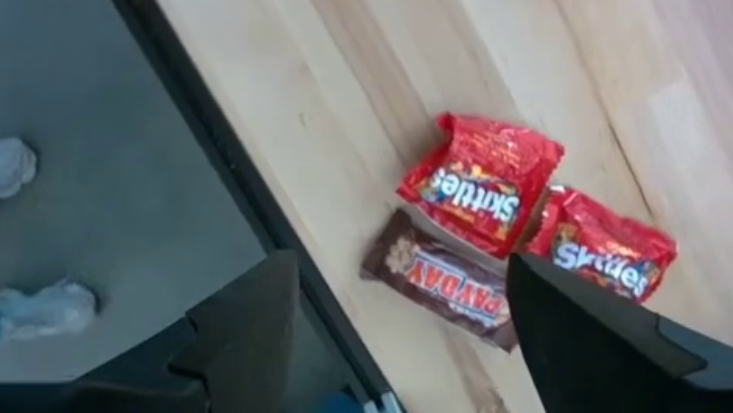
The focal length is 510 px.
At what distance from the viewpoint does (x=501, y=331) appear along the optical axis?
0.278m

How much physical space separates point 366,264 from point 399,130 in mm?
76

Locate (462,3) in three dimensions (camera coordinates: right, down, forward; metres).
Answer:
(0.051, -0.108, 0.265)

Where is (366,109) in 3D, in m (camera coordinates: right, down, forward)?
(0.000, -0.053, 0.275)

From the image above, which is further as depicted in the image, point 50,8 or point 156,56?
point 50,8

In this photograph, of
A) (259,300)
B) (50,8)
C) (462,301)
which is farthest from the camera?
(50,8)

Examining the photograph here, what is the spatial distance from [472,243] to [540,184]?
50 millimetres

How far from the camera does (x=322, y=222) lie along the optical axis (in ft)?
0.936

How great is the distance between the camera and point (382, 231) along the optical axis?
28.6cm

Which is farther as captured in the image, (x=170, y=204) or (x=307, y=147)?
(x=170, y=204)

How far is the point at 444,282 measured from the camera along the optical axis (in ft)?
0.868

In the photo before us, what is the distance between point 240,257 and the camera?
44.90 inches

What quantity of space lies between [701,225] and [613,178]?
5.9cm

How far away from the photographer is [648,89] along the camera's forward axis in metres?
0.273

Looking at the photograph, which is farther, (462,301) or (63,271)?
(63,271)

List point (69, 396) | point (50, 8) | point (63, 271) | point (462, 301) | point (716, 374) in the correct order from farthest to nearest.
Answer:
point (63, 271), point (50, 8), point (462, 301), point (716, 374), point (69, 396)

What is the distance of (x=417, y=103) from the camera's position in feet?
0.899

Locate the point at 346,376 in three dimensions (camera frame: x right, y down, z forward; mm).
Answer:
(-12, 100, 301)

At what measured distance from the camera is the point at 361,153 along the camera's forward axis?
27.9 cm

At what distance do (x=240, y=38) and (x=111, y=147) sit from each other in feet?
3.193

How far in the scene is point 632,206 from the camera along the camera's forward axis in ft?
0.930

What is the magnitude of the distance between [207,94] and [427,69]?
120 mm

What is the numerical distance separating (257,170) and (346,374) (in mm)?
130
